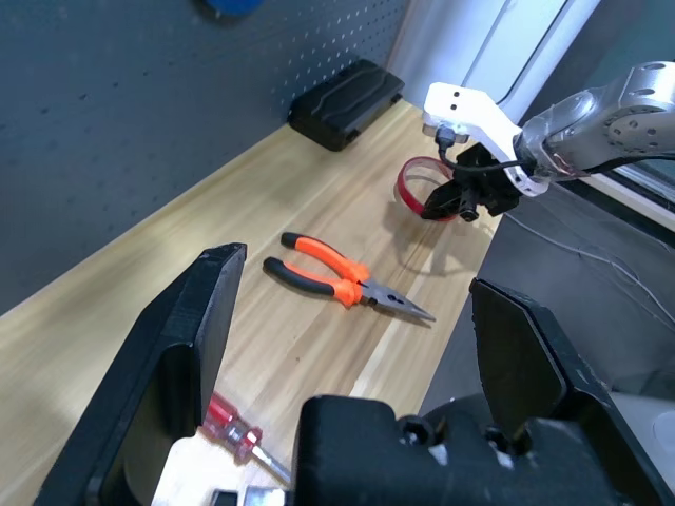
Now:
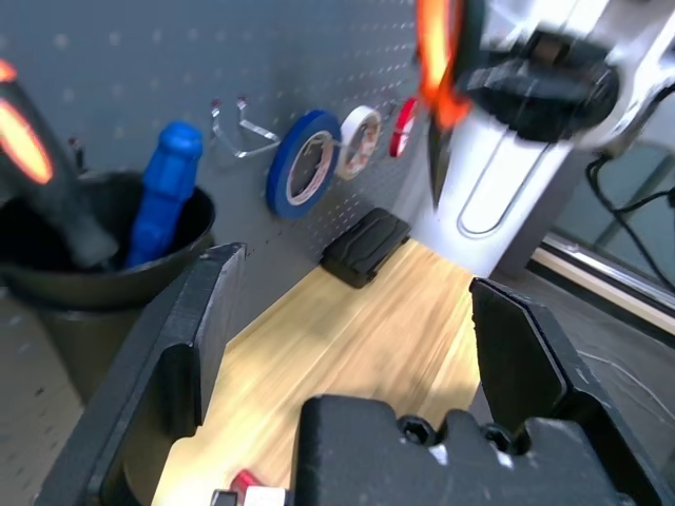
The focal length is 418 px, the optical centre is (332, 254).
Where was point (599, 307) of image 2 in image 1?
[603, 207]
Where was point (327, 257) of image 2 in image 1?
[296, 112]
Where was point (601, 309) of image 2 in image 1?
[605, 209]
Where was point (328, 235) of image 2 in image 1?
[296, 80]
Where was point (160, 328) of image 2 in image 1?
on the gripper
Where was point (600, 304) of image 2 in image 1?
[604, 203]
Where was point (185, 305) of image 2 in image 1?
on the gripper
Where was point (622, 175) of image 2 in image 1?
[649, 53]
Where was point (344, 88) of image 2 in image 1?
out of view
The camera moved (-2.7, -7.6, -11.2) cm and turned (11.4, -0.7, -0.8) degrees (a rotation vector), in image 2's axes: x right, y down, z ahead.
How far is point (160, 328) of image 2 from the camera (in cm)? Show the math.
Match in image 1: it moves with the camera, so can't triangulate
Estimated depth ≈ 8.1 cm
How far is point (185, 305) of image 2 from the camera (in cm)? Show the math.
Match in image 1: it moves with the camera, so can't triangulate
Estimated depth ≈ 8.8 cm
